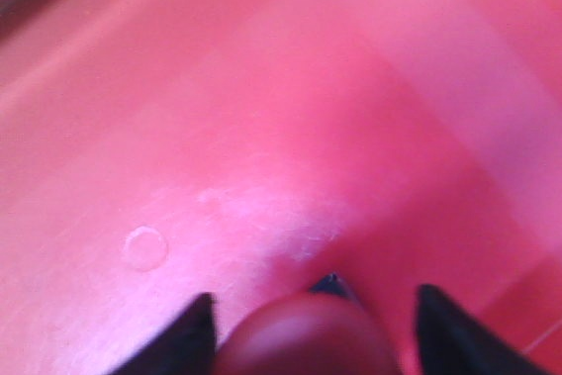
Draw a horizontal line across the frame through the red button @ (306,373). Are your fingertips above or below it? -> Above
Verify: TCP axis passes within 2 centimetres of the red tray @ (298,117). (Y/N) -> N
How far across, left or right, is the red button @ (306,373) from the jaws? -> Left 0.4 centimetres
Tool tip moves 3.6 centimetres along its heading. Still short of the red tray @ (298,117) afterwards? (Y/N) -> Y
